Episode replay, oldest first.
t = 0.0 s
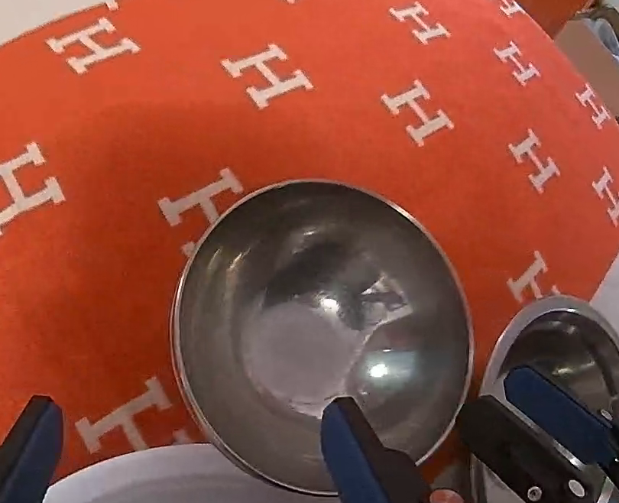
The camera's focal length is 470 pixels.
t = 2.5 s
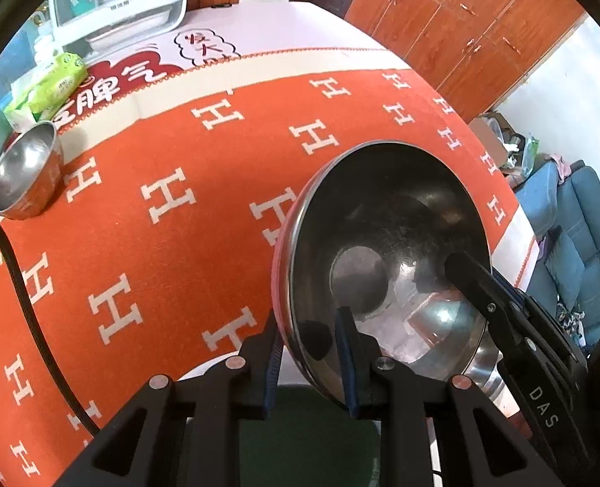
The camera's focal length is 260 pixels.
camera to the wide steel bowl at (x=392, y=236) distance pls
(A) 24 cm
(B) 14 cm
(B) 14 cm
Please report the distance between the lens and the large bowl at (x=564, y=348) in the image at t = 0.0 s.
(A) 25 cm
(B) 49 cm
(A) 25 cm
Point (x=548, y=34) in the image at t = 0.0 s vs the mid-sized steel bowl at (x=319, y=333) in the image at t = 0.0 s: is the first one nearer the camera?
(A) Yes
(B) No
(B) No
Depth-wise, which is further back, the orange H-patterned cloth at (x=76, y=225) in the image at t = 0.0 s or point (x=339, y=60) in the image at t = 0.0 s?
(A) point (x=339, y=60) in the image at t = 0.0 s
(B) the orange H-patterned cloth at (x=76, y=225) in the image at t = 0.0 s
(A) point (x=339, y=60) in the image at t = 0.0 s
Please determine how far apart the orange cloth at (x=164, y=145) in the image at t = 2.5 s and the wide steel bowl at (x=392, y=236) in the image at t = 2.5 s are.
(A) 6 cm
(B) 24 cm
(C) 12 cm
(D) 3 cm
(B) 24 cm
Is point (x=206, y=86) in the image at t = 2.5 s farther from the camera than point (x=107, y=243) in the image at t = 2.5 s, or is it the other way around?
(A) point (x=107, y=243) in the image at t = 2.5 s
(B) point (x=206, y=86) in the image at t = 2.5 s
(B) point (x=206, y=86) in the image at t = 2.5 s
